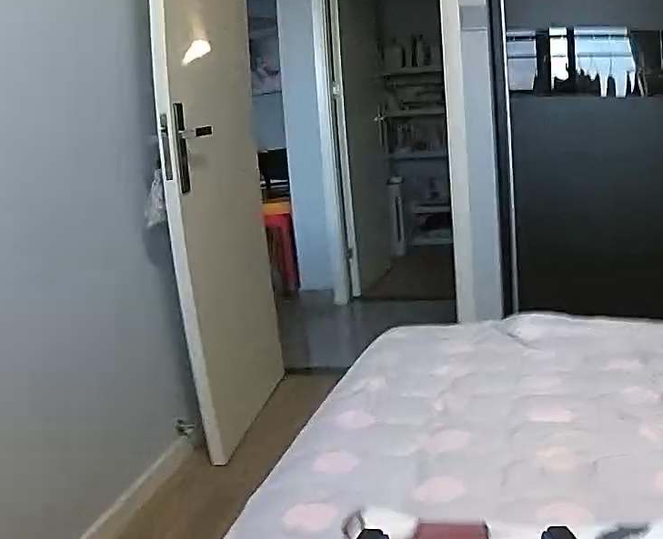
Comparing the polka-dot bedsheet near (599, 413) with point (190, 410), the object at greater depth is point (190, 410).
The distance between the camera and point (394, 314) comes out to 3.47 m.
The direct distance between point (190, 410) and the polka-dot bedsheet near (599, 413) works out to 1.39 m.
From the camera's viewpoint, the farther of point (386, 270) and point (54, 265) is point (386, 270).
Relative to the camera, point (323, 385) sits at a depth of 2.61 m.
A string stretched from point (323, 385) to point (607, 225) would measure 1.23 m.
